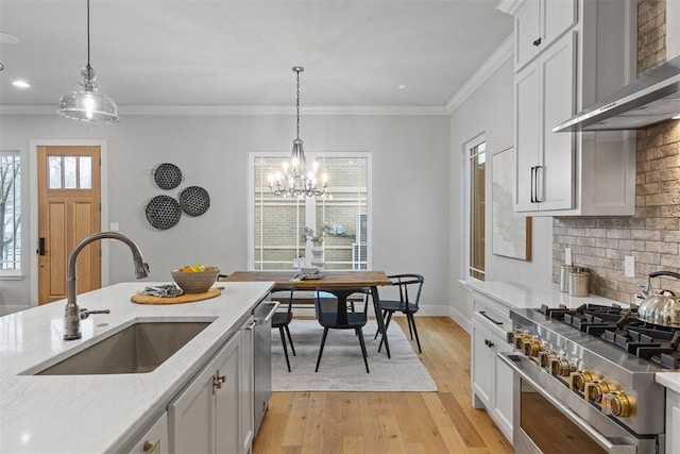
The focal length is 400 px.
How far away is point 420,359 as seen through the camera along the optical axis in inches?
149

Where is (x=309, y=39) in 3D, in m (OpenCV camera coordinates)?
(-0.26, -1.58, 3.42)

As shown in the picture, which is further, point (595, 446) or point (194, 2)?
point (194, 2)

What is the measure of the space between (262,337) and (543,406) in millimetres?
1528

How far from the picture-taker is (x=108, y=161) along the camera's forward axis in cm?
544

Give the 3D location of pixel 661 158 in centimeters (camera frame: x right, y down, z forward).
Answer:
(149, -32, 187)

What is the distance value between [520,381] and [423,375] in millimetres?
1632

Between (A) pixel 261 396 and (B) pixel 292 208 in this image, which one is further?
(B) pixel 292 208

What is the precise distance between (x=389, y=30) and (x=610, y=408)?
118 inches

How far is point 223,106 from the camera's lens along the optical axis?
5.44m

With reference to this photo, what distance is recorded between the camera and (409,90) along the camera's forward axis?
15.7 ft

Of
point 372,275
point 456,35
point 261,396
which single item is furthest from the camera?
point 372,275

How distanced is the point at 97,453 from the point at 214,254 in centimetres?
498

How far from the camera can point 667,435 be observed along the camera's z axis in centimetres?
111

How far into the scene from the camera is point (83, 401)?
0.89 m

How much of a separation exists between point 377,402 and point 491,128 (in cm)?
280

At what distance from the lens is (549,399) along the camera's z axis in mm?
1526

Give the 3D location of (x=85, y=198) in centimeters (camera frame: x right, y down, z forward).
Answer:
(-342, -39, 543)

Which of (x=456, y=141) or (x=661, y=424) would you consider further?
(x=456, y=141)

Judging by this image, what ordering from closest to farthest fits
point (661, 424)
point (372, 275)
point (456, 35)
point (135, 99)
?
point (661, 424) < point (456, 35) < point (372, 275) < point (135, 99)

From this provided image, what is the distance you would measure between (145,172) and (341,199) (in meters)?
2.69

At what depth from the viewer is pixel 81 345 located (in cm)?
132

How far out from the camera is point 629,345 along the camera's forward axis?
129cm
